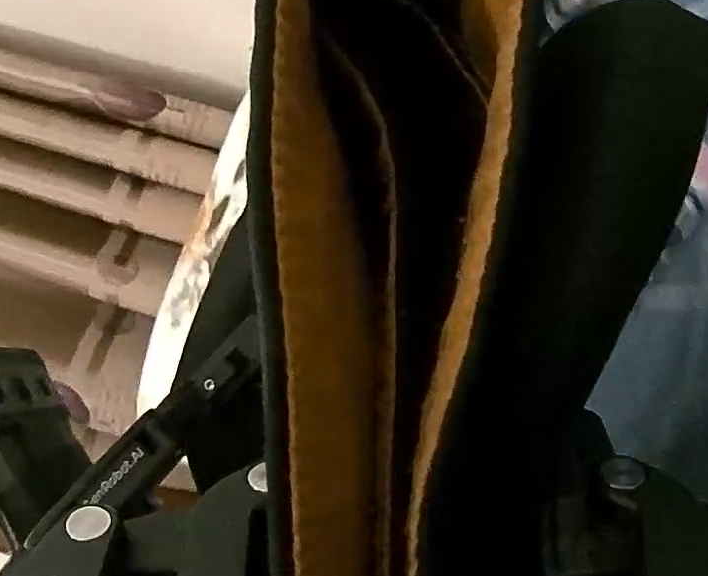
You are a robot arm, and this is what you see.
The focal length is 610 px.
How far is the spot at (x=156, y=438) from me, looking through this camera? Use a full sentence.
The spot at (x=156, y=438) sits 21.3 cm from the camera.

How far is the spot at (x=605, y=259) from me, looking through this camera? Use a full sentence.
The spot at (x=605, y=259) sits 6.9 cm from the camera.

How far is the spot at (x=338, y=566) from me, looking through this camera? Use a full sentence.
The spot at (x=338, y=566) sits 6.9 cm from the camera.

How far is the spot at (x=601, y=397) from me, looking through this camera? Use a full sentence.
The spot at (x=601, y=397) sits 24.0 cm from the camera.

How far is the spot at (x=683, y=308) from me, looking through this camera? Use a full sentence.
The spot at (x=683, y=308) sits 20.1 cm from the camera.

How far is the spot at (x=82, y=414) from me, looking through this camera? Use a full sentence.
The spot at (x=82, y=414) sits 95.4 cm from the camera.

